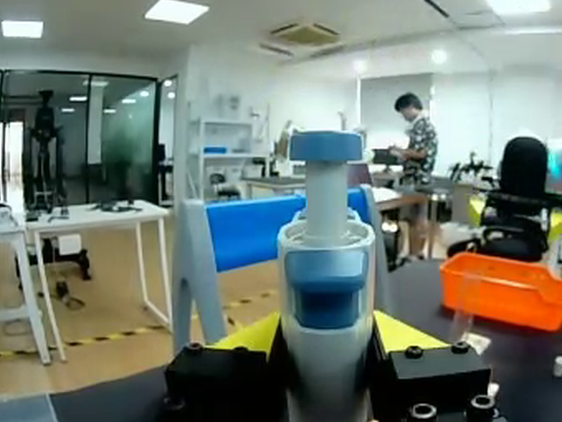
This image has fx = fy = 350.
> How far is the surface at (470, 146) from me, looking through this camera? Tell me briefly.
About 4.9 meters from the camera.
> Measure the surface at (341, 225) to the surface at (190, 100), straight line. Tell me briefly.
Around 5.1 meters, point to point.
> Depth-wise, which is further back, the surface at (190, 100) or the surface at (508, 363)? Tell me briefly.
Looks like the surface at (190, 100).
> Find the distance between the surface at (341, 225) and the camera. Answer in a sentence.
That's 0.1 meters.
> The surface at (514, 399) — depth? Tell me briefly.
0.4 meters from the camera.
